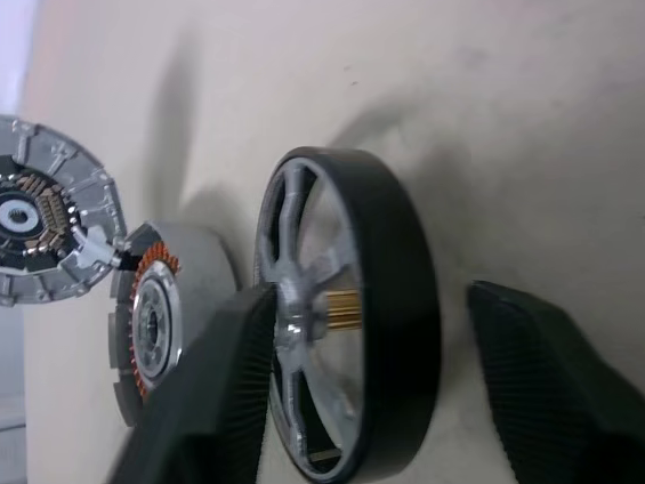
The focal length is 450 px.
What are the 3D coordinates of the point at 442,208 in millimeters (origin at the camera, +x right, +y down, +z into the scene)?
(30, -8, 112)

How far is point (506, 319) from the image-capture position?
0.275 ft

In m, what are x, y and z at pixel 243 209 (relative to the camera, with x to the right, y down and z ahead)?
(-0.033, -0.013, 0.188)

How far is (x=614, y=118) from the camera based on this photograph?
86mm

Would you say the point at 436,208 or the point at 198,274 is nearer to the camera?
the point at 436,208

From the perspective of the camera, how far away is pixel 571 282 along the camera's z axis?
0.090m

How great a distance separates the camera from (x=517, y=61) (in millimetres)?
99

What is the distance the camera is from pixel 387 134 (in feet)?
0.414

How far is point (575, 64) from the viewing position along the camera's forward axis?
3.59 inches

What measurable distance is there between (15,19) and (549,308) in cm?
74.2

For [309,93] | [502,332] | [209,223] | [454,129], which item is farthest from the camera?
[209,223]

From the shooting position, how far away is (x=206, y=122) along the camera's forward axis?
0.219 metres

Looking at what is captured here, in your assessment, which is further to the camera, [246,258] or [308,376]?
[246,258]

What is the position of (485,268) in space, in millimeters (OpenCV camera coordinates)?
(37, 6, 103)

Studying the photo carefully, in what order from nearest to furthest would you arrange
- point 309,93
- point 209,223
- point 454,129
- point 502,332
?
1. point 502,332
2. point 454,129
3. point 309,93
4. point 209,223

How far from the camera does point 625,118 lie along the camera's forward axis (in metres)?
0.085

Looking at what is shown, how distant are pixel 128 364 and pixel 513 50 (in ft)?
0.698

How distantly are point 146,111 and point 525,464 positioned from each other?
0.278 metres

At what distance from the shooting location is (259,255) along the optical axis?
153 mm

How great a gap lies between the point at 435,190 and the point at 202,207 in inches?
5.35

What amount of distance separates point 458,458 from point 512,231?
54 millimetres

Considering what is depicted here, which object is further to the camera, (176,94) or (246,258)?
(176,94)

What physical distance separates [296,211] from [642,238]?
8.6cm
